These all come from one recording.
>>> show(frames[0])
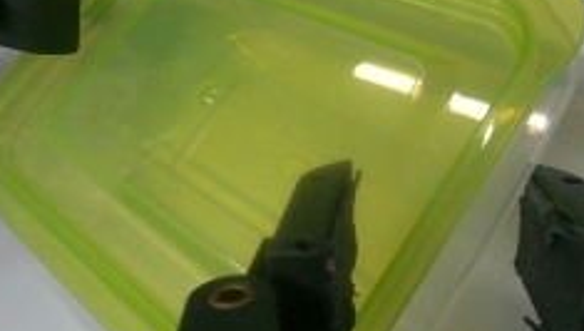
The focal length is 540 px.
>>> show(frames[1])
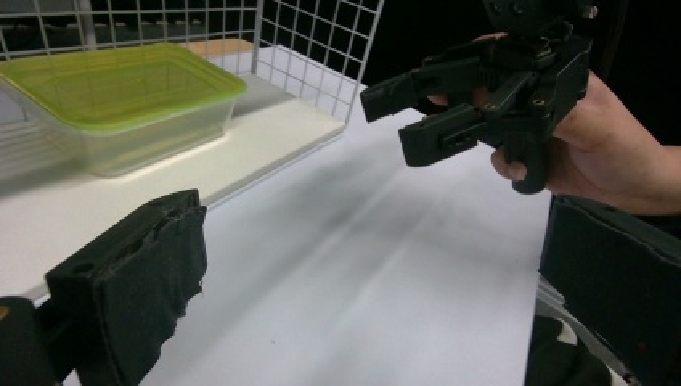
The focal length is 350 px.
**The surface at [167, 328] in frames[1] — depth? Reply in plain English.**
Maybe 7.3 cm.

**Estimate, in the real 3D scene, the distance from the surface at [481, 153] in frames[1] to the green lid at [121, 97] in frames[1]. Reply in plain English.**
Looks like 43.9 cm.

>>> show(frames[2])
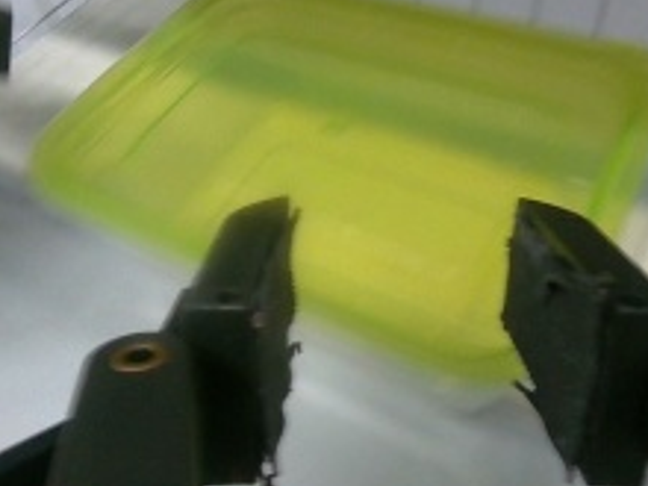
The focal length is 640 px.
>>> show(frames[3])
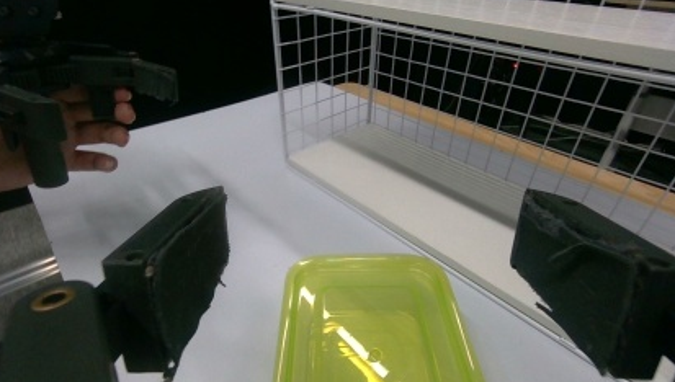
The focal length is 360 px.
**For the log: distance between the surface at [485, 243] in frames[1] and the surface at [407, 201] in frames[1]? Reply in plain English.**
The distance is about 8.5 cm.

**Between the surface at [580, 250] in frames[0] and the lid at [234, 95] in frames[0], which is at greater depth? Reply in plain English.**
Farther: the lid at [234, 95] in frames[0]

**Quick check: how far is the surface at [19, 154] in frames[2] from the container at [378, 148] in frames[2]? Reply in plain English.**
Approximately 14.5 cm.

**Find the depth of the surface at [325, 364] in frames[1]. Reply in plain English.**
Maybe 20.3 cm.

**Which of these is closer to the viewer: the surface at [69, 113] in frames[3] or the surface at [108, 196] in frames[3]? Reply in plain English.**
The surface at [69, 113] in frames[3] is closest.

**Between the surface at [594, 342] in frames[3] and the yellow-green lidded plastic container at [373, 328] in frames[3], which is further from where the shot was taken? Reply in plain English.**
I think the yellow-green lidded plastic container at [373, 328] in frames[3].

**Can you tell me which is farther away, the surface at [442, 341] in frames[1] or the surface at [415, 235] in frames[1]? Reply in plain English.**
Farther: the surface at [415, 235] in frames[1]

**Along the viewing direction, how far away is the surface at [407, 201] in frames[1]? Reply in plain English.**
It's roughly 35.4 cm from the lens.

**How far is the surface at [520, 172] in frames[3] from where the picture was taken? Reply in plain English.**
Maybe 42.6 cm.

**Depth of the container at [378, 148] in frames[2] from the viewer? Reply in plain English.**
Its depth is about 22.8 cm.

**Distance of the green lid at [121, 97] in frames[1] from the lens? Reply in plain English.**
Around 31.1 cm.

